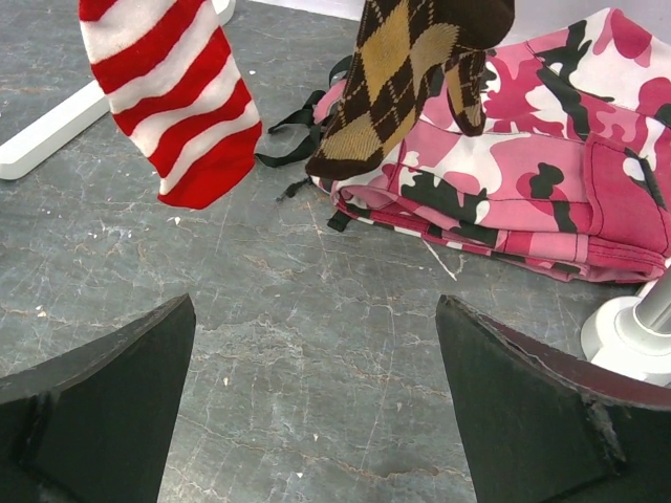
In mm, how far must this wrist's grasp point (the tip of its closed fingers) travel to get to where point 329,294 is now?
200

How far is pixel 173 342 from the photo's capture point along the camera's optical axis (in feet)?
0.407

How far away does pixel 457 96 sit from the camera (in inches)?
11.88

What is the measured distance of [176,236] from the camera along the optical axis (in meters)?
0.386

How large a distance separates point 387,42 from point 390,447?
0.781 ft

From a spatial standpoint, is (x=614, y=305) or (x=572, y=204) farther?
(x=572, y=204)

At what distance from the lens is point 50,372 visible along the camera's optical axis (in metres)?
0.082

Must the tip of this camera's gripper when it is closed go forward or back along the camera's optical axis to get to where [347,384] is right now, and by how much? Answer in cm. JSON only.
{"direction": "forward", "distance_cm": 15.9}

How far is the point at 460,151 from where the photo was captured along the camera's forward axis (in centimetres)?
39.4

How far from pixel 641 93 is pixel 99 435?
50.5 centimetres

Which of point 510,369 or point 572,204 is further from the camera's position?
point 572,204

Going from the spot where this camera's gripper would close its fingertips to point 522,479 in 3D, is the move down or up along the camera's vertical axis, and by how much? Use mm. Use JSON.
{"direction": "down", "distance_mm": 27}

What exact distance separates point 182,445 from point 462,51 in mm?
296

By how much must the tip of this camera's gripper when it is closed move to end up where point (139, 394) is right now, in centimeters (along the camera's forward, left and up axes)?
(-4.8, 3.8, -1.5)

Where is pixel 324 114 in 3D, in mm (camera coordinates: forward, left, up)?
(443, 11, 133)

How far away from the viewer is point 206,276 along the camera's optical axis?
362 millimetres

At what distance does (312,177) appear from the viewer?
1.323 ft

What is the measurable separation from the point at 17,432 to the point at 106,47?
15.7 centimetres

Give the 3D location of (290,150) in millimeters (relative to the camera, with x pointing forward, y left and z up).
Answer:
(444, 44, 99)

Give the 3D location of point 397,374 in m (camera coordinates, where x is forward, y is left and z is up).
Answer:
(0.312, -0.042, -0.085)

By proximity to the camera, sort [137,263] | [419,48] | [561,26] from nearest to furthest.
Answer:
[419,48] < [137,263] < [561,26]

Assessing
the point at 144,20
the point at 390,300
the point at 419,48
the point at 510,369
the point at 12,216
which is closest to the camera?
the point at 510,369

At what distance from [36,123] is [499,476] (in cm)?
51.8

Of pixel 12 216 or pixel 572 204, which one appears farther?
pixel 12 216

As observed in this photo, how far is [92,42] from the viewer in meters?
0.165

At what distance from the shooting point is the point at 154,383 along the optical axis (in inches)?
4.33

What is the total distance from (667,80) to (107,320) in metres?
0.533
